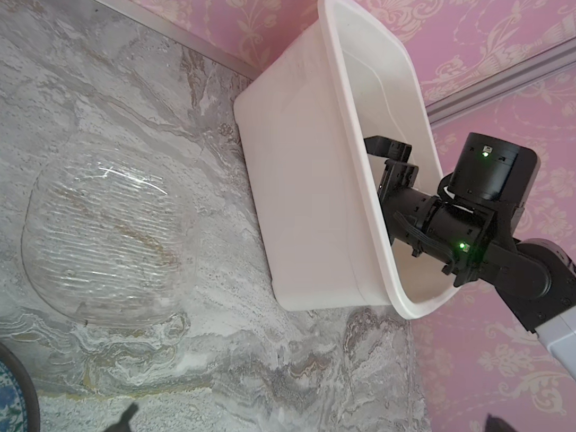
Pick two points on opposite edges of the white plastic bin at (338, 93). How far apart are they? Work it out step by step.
Actual size ≈ 27.4 cm
Edge pixels: (312, 25), (373, 305)
Size in the image = √((373 - 312)² + (305 - 25)²) = 287 px
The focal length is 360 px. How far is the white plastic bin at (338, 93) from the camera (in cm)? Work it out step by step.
Distance = focal length · actual size / size in the image = 360 · 27.4 / 287 = 34.4 cm
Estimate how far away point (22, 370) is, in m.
0.239
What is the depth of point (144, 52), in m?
0.389
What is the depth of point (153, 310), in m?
0.333
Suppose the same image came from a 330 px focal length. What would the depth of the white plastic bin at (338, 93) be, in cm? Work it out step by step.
Distance = focal length · actual size / size in the image = 330 · 27.4 / 287 = 31.5 cm
